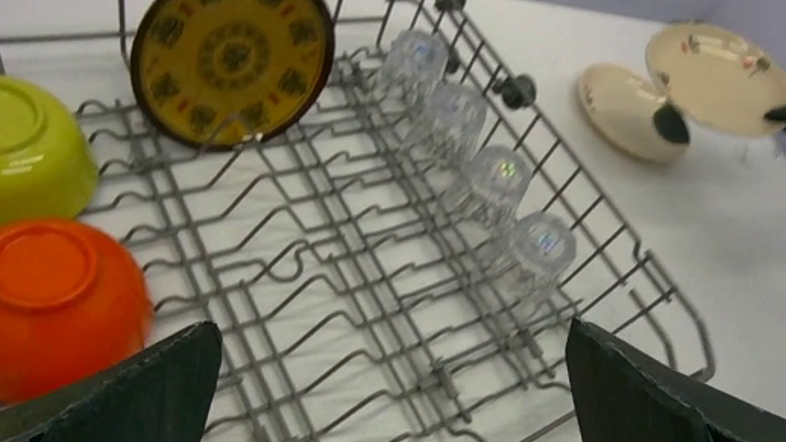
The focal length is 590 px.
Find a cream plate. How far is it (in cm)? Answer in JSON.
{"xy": [618, 99], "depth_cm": 71.0}
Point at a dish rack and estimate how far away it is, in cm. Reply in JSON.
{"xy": [389, 413], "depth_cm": 39.7}
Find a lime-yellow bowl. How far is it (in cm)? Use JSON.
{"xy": [8, 155], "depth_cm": 33.5}
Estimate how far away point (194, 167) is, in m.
0.45
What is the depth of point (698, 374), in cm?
38.9
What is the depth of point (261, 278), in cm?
41.6
